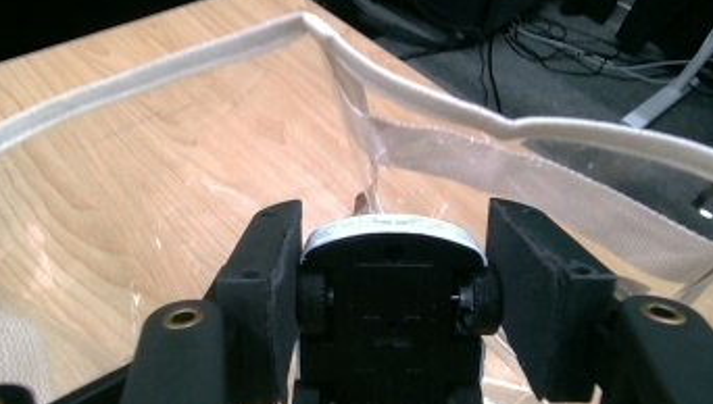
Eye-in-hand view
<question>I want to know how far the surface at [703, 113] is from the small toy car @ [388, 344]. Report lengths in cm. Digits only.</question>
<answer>195.3</answer>
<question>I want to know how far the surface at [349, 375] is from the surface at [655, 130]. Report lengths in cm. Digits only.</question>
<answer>174.2</answer>
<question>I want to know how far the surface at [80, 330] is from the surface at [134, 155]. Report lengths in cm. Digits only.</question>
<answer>15.2</answer>
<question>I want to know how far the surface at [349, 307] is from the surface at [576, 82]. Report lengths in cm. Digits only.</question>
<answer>177.7</answer>
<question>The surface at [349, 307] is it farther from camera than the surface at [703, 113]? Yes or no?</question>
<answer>no</answer>
